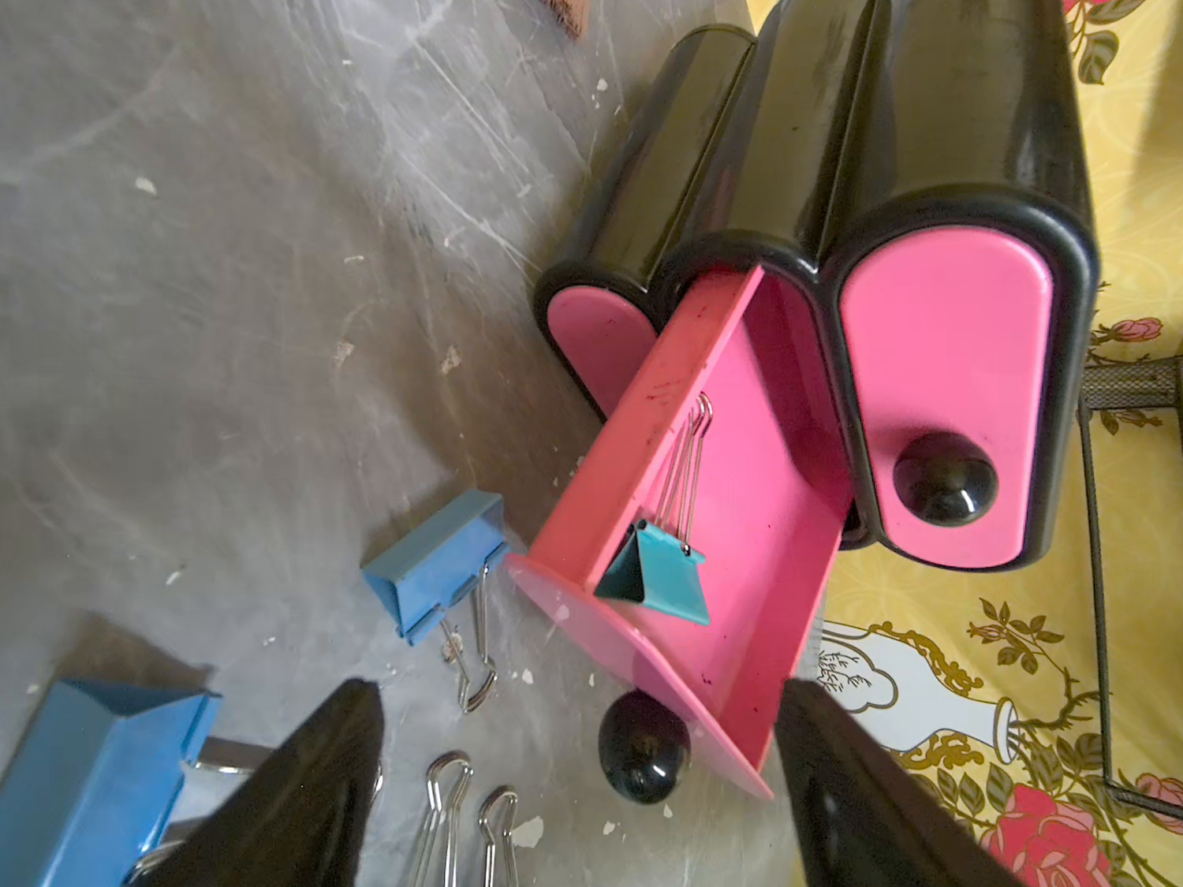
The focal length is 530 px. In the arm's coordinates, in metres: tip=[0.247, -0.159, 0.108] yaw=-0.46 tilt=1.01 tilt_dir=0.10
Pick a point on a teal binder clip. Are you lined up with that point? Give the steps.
Teal binder clip: at (654, 568)
Spot straight below the gripper: (295, 592)
Offset right in the image ≈ 0.092 m
Offset up in the image ≈ -0.003 m
Image right, in the arm's axes = (cos(yaw), sin(yaw)) = (cos(-0.46), sin(-0.46)) = (0.896, -0.444)
Image up, in the arm's axes = (-sin(yaw), cos(yaw)) = (0.444, 0.896)
Move = offset right × image right + offset up × image up = 0.092 × (0.896, -0.444) + (-0.003) × (0.444, 0.896) = (0.081, -0.044) m
New position = tip + move = (0.247, -0.159) + (0.081, -0.044) = (0.328, -0.203) m
Length of the move = √(0.081² + (-0.044)²) = 0.092 m
Lined up (within 0.02 m)? 0.092 ≥ 0.02, so no
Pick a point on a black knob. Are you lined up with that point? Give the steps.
Black knob: at (943, 469)
Spot straight below the gripper: (295, 592)
Offset right in the image ≈ 0.145 m
Offset up in the image ≈ 0.030 m
Image right, in the arm's axes = (cos(yaw), sin(yaw)) = (cos(-0.46), sin(-0.46)) = (0.896, -0.444)
Image up, in the arm's axes = (-sin(yaw), cos(yaw)) = (0.444, 0.896)
Move = offset right × image right + offset up × image up = 0.145 × (0.896, -0.444) + 0.030 × (0.444, 0.896) = (0.143, -0.037) m
New position = tip + move = (0.247, -0.159) + (0.143, -0.037) = (0.390, -0.196) m
Length of the move = √(0.143² + (-0.037)²) = 0.148 m
Lined up (within 0.02 m)? 0.148 ≥ 0.02, so no
